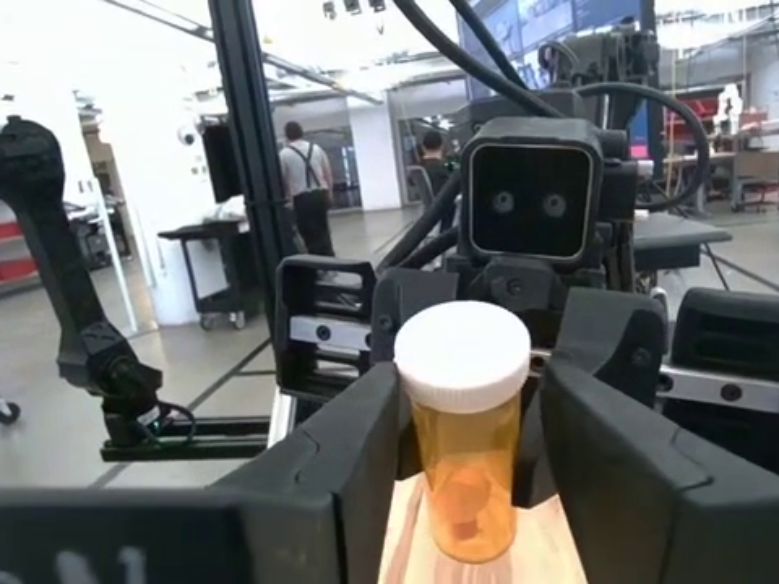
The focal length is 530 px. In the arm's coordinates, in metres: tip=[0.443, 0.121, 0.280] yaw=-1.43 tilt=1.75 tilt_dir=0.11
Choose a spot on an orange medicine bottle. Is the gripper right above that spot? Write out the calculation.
Orange medicine bottle: pixel (464, 341)
Going straight down, the gripper lands at: (491, 513)
Offset right in the image ≈ -0.001 m
Offset up in the image ≈ -0.008 m (measured in the arm's xy plane; from this camera angle, the point appears above the landing spot)
Image right, in the arm's axes = (cos(yaw), sin(yaw)) = (cos(-1.43), sin(-1.43)) = (0.140, -0.990)
Image up, in the arm's axes = (-sin(yaw), cos(yaw)) = (0.990, 0.140)
Move = offset right * image right + offset up * image up = -0.001 * (0.140, -0.990) + (-0.008) * (0.990, 0.140) = (-0.008, 0.000) m
Goal = tip + move = (0.443, 0.121) + (-0.008, 0.000) = (0.435, 0.121) m
Distance to move = sqrt((-0.008)^2 + 0.000^2) = 0.008 m
Lined up (within 0.02 m)? 0.008 < 0.02, so yes
